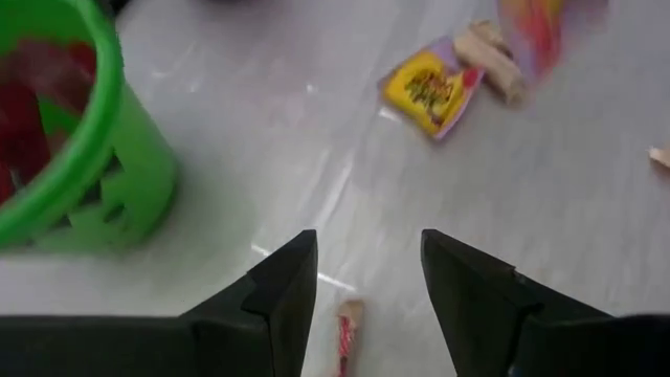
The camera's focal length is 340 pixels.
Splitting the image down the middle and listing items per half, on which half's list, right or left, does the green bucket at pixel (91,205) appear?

Left

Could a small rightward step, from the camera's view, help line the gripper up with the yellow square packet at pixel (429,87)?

Yes

